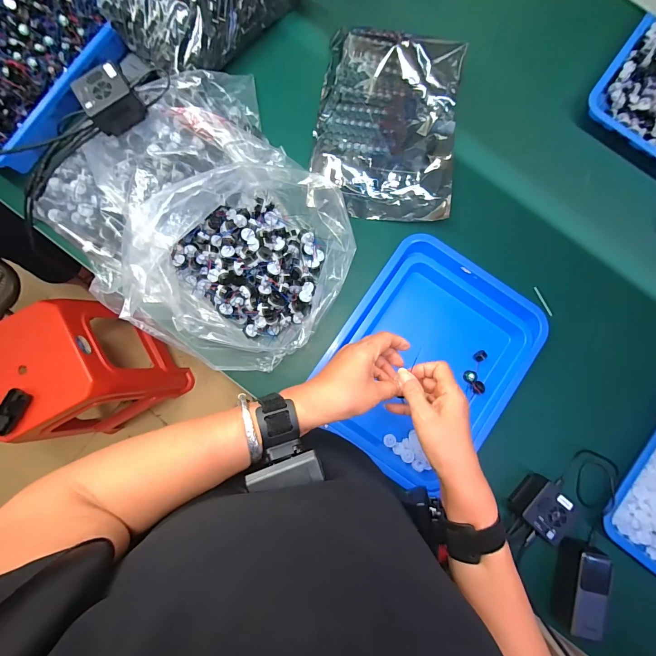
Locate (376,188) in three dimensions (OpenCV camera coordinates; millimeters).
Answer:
(90, -257, 606)

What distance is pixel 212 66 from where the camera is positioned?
0.599m

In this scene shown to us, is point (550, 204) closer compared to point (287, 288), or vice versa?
point (287, 288)

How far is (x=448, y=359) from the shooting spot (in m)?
0.589

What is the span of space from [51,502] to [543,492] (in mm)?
644

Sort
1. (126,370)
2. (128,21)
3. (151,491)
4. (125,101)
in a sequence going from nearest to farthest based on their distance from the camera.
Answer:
(151,491) → (125,101) → (128,21) → (126,370)

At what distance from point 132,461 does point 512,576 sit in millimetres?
356

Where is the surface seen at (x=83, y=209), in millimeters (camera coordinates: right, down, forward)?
(-402, -195, 540)

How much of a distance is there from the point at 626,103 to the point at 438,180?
1.276ft

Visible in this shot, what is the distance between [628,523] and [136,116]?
1.071 meters

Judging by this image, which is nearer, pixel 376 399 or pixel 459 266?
pixel 376 399

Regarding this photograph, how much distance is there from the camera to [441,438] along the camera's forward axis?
13.03 inches

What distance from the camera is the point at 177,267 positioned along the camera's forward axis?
53.7 centimetres

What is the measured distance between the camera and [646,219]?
0.625m

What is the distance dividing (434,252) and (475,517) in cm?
42.2

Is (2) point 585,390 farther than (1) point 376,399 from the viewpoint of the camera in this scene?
Yes

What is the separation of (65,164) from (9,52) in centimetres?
25.0

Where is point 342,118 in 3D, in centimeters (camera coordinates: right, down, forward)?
(2.7, -38.3, 60.2)

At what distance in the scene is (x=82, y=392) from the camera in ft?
2.758

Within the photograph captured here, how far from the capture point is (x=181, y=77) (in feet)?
1.888

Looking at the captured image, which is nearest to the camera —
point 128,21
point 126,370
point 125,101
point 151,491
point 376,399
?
point 151,491

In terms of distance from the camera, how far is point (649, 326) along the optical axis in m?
0.600

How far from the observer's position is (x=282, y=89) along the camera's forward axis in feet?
2.421
